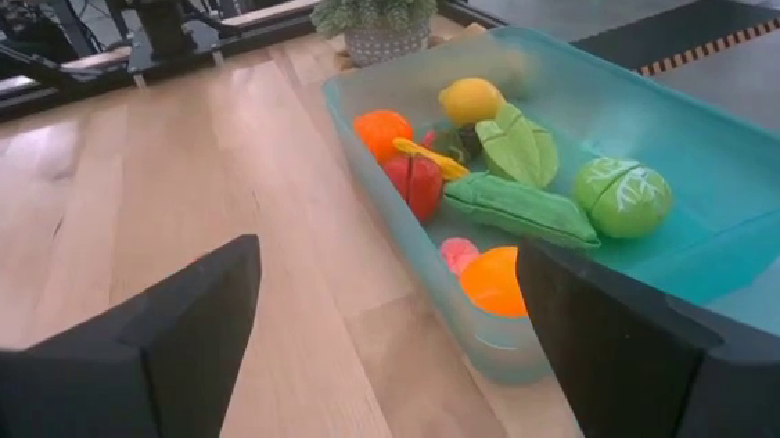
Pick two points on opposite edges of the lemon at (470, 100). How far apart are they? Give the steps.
Actual size ~ 4.6 cm
Edge pixels: (445, 112), (498, 88)
Size in the image = sqrt((498 - 445)**2 + (112 - 88)**2) = 58 px
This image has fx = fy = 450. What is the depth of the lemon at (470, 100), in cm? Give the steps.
Depth = focal length * actual size / size in the image = 450 * 4.6 / 58 = 35.7 cm
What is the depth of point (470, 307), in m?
0.192
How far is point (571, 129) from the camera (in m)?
0.366
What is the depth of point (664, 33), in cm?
243.6
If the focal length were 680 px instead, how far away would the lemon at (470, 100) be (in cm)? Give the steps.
Depth = focal length * actual size / size in the image = 680 * 4.6 / 58 = 53.9 cm
